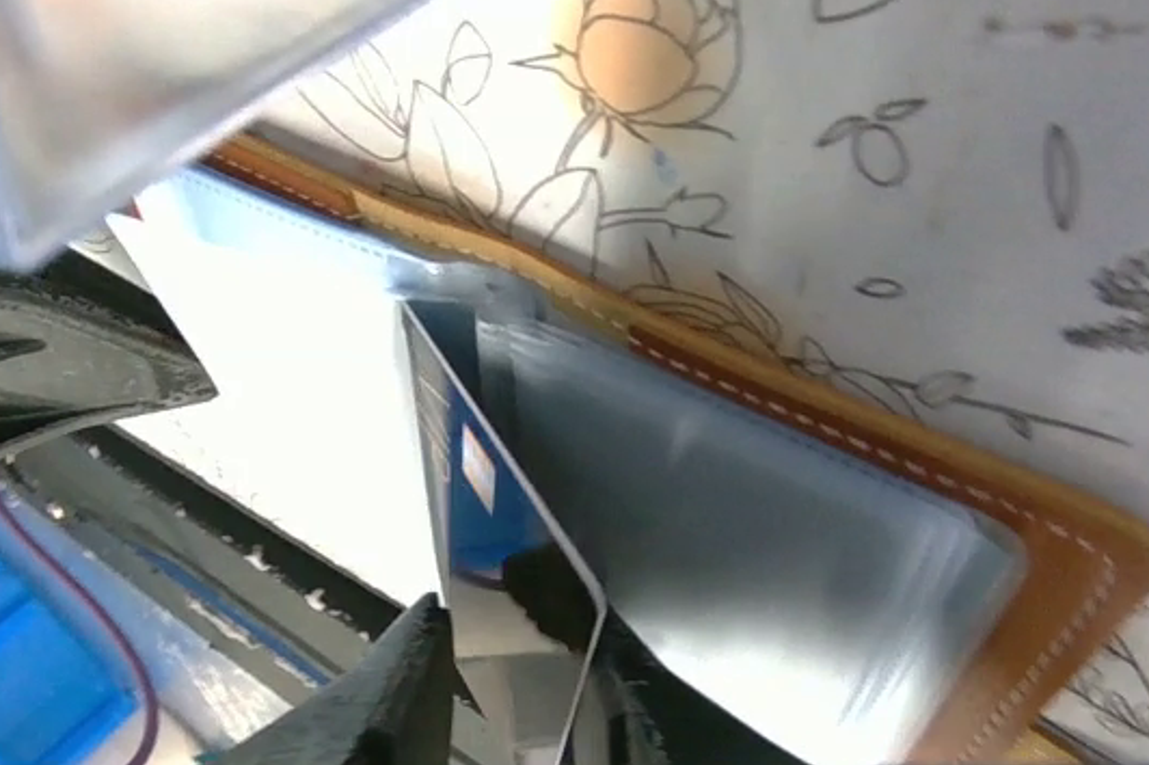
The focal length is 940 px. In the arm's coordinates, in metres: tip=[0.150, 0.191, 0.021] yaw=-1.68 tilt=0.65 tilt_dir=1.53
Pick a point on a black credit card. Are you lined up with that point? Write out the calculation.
Black credit card: pixel (489, 485)
Spot straight below the gripper: (511, 609)
Offset right in the image: about -0.004 m
Offset up in the image: about 0.028 m
Image right, in the arm's axes = (cos(yaw), sin(yaw)) = (cos(-1.68), sin(-1.68)) = (-0.109, -0.994)
Image up, in the arm's axes = (-sin(yaw), cos(yaw)) = (0.994, -0.109)
Move = offset right * image right + offset up * image up = -0.004 * (-0.109, -0.994) + 0.028 * (0.994, -0.109) = (0.028, 0.001) m
Goal = tip + move = (0.150, 0.191) + (0.028, 0.001) = (0.178, 0.192) m
Distance to move = sqrt(0.028^2 + 0.001^2) = 0.028 m
Lined up (within 0.02 m)? 0.028 >= 0.02, so no
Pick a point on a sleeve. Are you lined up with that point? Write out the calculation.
Sleeve: pixel (759, 528)
Spot straight below the gripper: (511, 609)
Offset right in the image: about 0.030 m
Offset up in the image: about 0.035 m
Image right, in the arm's axes = (cos(yaw), sin(yaw)) = (cos(-1.68), sin(-1.68)) = (-0.109, -0.994)
Image up, in the arm's axes = (-sin(yaw), cos(yaw)) = (0.994, -0.109)
Move = offset right * image right + offset up * image up = 0.030 * (-0.109, -0.994) + 0.035 * (0.994, -0.109) = (0.032, -0.034) m
Goal = tip + move = (0.150, 0.191) + (0.032, -0.034) = (0.182, 0.157) m
Distance to move = sqrt(0.032^2 + (-0.034)^2) = 0.047 m
Lined up (within 0.02 m)? 0.047 >= 0.02, so no
